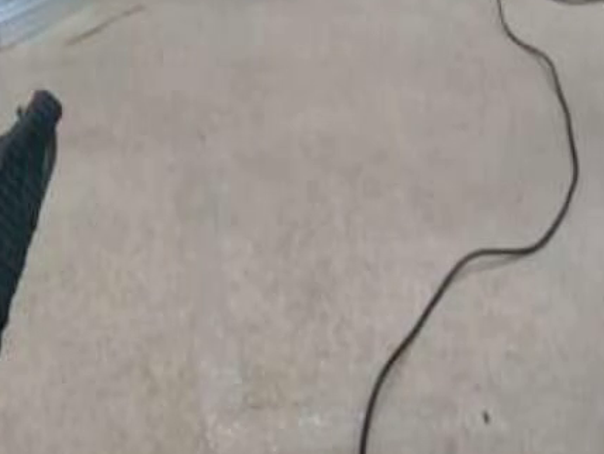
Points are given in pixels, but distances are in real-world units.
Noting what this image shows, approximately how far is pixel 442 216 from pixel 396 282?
0.15 meters

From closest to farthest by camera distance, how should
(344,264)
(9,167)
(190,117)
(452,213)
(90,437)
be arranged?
(9,167), (90,437), (344,264), (452,213), (190,117)

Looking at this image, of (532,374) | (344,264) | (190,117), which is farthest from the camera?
(190,117)

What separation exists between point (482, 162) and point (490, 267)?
0.22 metres

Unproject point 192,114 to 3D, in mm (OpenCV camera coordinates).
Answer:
(-174, -134, 1090)

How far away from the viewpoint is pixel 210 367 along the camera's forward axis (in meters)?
0.72

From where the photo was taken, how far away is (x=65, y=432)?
64.7cm

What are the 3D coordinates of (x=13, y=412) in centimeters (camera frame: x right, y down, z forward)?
(-27.1, 12.9, 66.0)

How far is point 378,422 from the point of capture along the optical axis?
67.8cm

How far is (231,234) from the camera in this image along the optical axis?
0.88 metres

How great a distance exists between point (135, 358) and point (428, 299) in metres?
0.33

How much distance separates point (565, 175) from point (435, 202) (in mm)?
230

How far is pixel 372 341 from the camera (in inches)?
29.77

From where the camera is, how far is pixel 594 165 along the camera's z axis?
107.8 cm

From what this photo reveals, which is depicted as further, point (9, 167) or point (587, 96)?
point (587, 96)

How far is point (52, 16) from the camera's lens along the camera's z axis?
1306 mm

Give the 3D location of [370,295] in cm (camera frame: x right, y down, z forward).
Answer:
(8.0, 5.9, 81.5)

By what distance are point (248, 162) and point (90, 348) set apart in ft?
1.17

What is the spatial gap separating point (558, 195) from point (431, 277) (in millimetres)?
280

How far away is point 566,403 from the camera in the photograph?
2.324ft

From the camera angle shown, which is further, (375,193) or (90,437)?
(375,193)

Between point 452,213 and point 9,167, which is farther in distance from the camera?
point 452,213

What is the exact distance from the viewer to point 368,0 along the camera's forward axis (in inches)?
60.39
